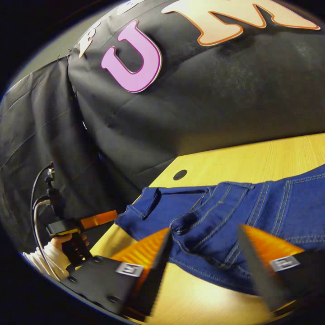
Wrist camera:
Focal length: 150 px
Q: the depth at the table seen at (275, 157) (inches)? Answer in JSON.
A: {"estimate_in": 11.3}
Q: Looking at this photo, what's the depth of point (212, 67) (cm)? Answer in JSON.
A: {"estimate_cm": 30.2}
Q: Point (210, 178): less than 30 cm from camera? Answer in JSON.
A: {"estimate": false}
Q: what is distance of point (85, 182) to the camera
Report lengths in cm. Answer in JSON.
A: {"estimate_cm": 74.7}
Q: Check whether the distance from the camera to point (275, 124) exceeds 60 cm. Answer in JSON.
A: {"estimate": false}
